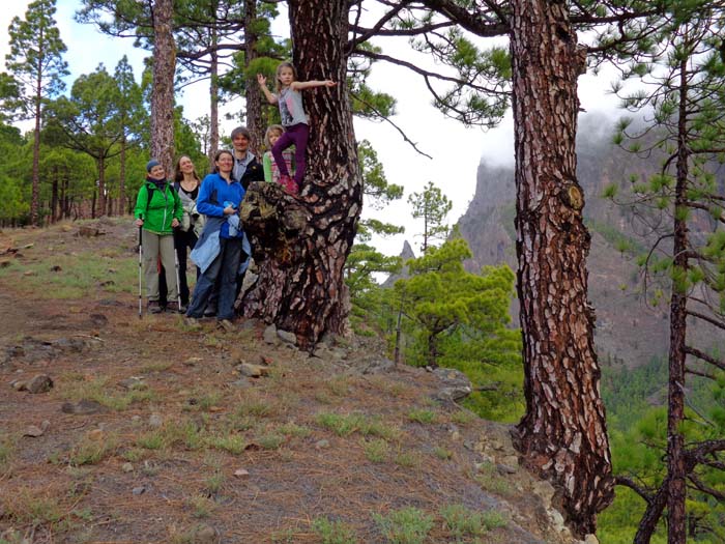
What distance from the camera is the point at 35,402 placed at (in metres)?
3.58

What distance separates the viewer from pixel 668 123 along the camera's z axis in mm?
6125

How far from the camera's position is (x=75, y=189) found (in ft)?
106

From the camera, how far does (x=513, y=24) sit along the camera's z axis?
4.25 metres

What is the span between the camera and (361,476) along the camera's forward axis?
294cm

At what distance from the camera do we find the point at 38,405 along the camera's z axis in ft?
11.6

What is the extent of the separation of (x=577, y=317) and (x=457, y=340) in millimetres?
15038

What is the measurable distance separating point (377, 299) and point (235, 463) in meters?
19.0

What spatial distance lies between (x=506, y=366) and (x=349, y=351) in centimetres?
1348

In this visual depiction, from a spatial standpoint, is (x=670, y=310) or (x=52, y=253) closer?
(x=670, y=310)

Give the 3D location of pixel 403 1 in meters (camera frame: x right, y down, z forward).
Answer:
(0.50, -3.32, 6.21)

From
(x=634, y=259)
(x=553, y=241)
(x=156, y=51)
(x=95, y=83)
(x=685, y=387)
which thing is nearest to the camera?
(x=553, y=241)

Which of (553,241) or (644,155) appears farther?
(644,155)

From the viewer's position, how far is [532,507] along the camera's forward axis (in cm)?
337

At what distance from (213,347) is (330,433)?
2.11 m

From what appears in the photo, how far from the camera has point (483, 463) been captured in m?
3.61

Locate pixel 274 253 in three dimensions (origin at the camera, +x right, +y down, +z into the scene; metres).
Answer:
(-0.94, -0.20, 5.43)

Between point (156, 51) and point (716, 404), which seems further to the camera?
point (156, 51)

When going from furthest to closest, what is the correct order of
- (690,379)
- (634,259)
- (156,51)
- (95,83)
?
(690,379) → (95,83) → (156,51) → (634,259)

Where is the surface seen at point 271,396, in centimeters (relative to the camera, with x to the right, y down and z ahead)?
(-71, 98, 399)

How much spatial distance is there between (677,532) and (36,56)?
27.3 meters

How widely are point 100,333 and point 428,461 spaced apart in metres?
3.97

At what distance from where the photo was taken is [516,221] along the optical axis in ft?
13.7
